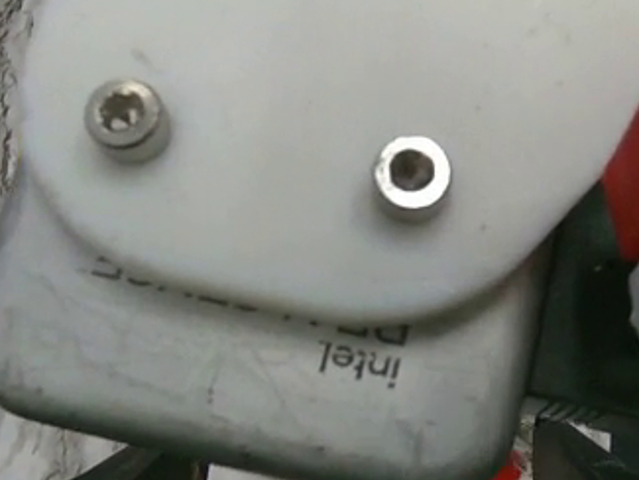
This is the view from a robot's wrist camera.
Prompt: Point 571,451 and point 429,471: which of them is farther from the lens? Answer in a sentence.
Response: It's point 571,451.

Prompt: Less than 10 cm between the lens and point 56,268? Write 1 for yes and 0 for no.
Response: 1

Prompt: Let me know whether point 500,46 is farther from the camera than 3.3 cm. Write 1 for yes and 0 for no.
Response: 1

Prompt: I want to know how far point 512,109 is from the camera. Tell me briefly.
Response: Roughly 5.5 cm.

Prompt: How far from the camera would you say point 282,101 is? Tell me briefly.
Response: 5.7 cm, roughly.

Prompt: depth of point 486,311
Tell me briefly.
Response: Looks like 5.6 cm.

